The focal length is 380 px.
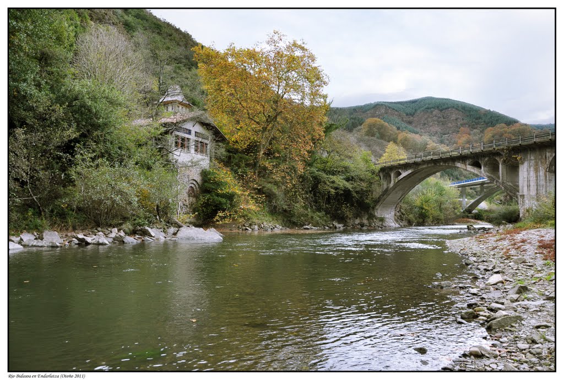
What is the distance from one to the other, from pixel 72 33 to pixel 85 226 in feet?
47.1

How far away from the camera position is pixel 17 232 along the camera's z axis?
38.7 ft

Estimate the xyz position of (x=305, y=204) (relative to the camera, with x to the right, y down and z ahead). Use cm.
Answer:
(181, 108, 2872)

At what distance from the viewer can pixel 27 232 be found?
12023 mm

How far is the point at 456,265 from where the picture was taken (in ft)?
29.8

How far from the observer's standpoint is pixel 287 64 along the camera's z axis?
78.3 ft

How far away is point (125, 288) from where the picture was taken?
5.95 meters

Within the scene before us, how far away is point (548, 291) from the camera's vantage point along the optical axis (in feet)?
17.9

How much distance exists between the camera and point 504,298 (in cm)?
539

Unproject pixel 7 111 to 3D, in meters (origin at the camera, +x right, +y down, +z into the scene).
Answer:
(-3.74, -1.07, 5.19)

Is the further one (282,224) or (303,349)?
(282,224)

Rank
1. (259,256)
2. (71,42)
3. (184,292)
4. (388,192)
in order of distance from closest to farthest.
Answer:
(184,292) < (259,256) < (71,42) < (388,192)

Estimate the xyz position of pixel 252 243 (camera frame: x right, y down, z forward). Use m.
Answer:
(-1.12, 2.03, 14.45)

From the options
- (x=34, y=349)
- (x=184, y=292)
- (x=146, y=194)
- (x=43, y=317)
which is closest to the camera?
(x=34, y=349)

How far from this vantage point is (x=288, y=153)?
86.6 feet

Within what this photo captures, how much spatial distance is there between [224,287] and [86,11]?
3054 centimetres

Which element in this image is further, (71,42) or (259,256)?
(71,42)

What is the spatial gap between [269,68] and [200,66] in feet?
15.2

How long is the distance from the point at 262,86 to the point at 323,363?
22.3 m

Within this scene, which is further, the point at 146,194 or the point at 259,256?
the point at 146,194

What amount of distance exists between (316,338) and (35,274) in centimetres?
564

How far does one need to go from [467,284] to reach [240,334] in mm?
4609

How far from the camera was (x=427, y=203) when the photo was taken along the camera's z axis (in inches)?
1610
